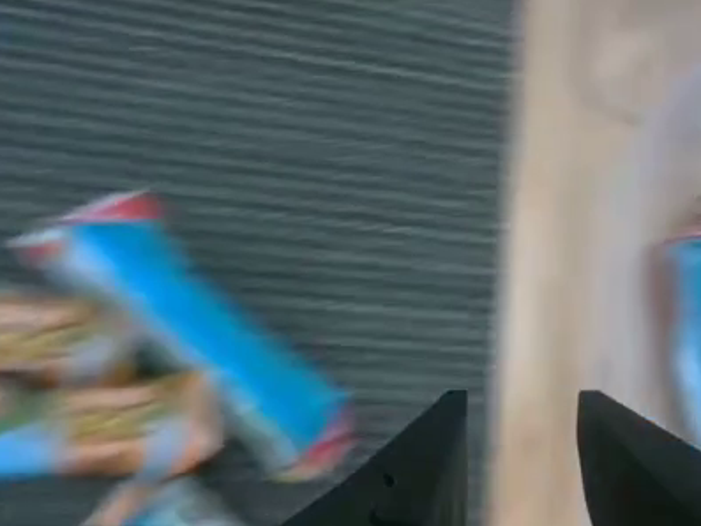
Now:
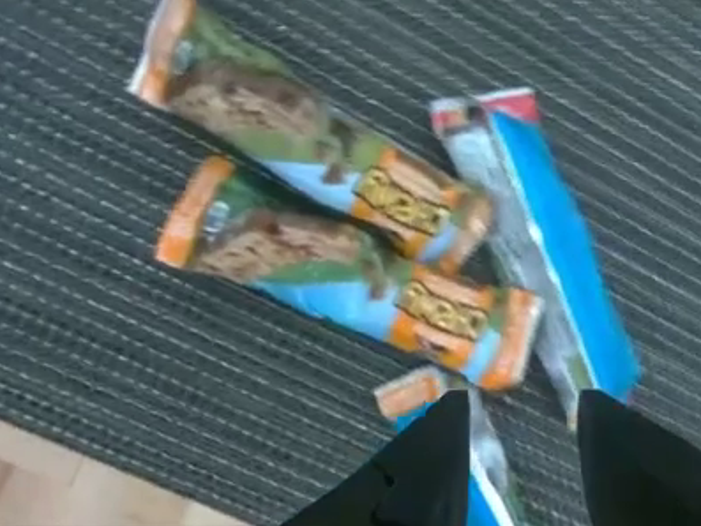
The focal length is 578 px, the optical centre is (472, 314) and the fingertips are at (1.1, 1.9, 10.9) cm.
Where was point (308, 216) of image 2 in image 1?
out of view
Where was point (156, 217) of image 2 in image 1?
out of view
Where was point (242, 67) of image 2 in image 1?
out of view
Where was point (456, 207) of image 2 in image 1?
[86, 322]
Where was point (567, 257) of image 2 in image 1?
[217, 325]
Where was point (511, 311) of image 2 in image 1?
[184, 392]
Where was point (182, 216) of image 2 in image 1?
out of view
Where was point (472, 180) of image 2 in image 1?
[94, 292]
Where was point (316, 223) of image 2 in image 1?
out of view
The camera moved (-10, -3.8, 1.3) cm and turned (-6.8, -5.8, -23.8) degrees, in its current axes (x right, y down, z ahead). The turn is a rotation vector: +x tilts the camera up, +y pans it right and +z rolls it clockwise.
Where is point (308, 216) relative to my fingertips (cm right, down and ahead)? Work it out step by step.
Match in image 1: out of view, so can't triangulate
Estimated depth ≈ 20.3 cm
Right of the camera = (x − centre x) × depth / focal length = (308 − 472) × 20.3 / 578 = -5.8 cm
Down from the camera = (y − centre y) × depth / focal length = (216 − 314) × 20.3 / 578 = -3.4 cm
Offset = (right, down, depth) − fingertips = (-5.8, -3.4, 20.3) − (1.1, 1.9, 10.9) = (-6.9, -5.3, 9.4) cm
Would the fingertips close on that exact spot? no
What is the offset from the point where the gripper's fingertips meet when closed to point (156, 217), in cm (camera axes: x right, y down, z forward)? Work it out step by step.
Match in image 1: out of view, so can't triangulate
Estimated depth ≈ 21.3 cm
Right of the camera ≈ -11.8 cm
Down from the camera ≈ -3.6 cm
Offset = (right, down, depth) − fingertips = (-11.8, -3.6, 21.3) − (1.1, 1.9, 10.9) = (-12.9, -5.5, 10.4) cm
Would the fingertips close on that exact spot? no
